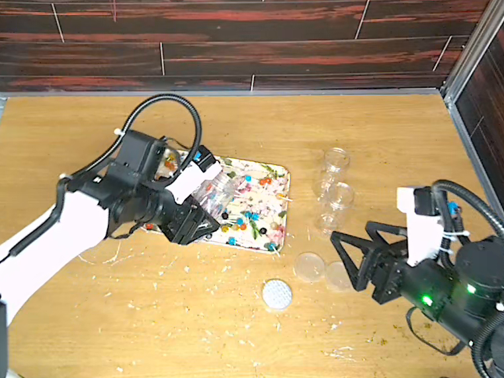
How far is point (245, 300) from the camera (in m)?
0.893
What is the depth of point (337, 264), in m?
0.931
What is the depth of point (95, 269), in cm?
93.1
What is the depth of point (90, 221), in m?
0.572
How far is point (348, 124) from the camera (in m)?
1.157
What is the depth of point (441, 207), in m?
0.525
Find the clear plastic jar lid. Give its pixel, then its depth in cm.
(308, 266), 93.4 cm
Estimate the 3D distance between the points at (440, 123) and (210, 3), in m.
0.625
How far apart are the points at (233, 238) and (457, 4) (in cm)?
70.5
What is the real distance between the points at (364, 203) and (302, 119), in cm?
25.6
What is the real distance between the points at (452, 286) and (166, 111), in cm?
40.7
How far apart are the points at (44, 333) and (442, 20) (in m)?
1.051
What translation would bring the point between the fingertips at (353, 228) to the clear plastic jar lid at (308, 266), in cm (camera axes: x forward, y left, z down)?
26.7, 0.0, 12.1
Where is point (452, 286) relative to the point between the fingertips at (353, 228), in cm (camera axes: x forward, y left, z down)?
-17.2, -4.5, 2.7
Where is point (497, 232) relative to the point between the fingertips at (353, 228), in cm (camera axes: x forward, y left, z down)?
-25.0, -4.2, -4.3
